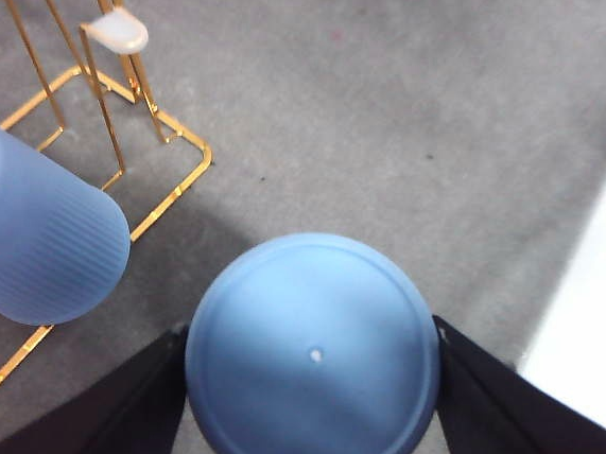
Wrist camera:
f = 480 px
(1) Which object lies further away from the lens, pixel (306, 317) or pixel (589, 127)?
Solution: Pixel (589, 127)
(2) Pixel (176, 414) vs pixel (552, 423), which is nearer the lens?
Solution: Pixel (552, 423)
(3) hey which is further back, pixel (12, 328) or pixel (408, 31)
Solution: Pixel (408, 31)
